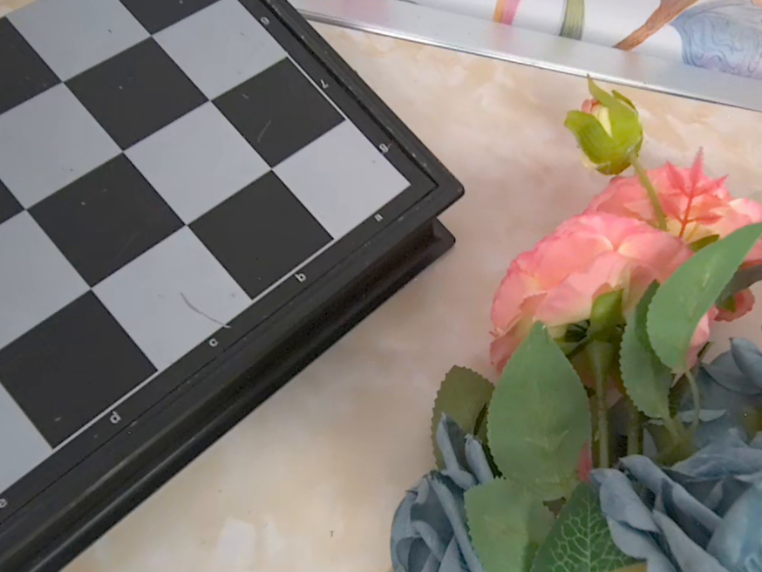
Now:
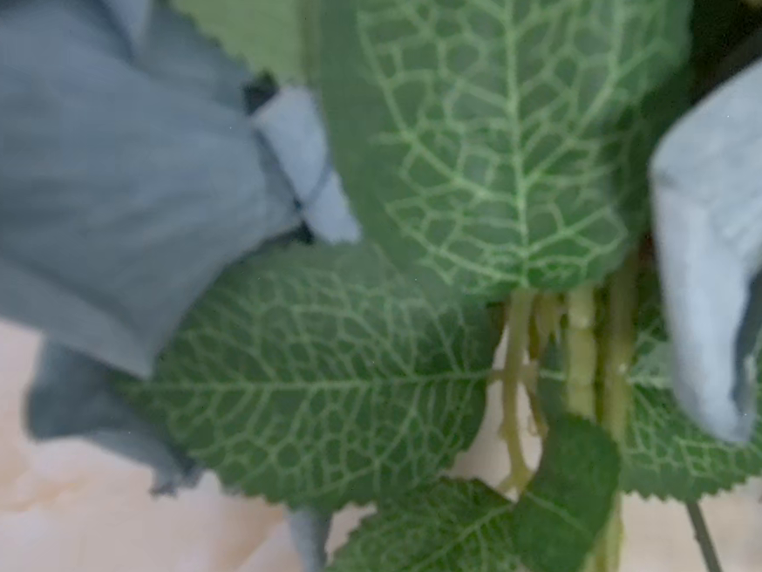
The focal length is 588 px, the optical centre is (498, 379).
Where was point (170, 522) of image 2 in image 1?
out of view
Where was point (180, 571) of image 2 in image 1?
out of view
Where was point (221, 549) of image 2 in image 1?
out of view
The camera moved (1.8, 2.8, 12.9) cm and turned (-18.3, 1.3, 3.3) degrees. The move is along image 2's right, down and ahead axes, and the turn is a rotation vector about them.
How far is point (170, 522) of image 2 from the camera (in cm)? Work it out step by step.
In image 1: out of view, so can't triangulate
Depth by eye ~ 9.6 cm
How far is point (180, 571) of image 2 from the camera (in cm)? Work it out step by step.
In image 1: out of view, so can't triangulate
Depth by eye ~ 9.7 cm
